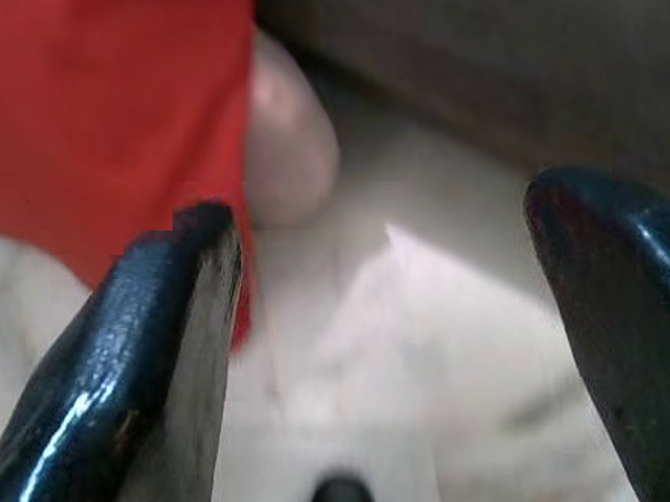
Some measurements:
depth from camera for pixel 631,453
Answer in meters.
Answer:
0.079 m
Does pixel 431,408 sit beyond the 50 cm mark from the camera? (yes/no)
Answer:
Yes
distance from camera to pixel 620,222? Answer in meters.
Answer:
0.075 m
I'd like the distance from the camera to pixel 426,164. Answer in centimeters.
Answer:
73.6 cm
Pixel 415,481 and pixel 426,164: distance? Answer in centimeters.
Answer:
34.9 cm
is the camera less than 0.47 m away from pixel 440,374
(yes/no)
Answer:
No
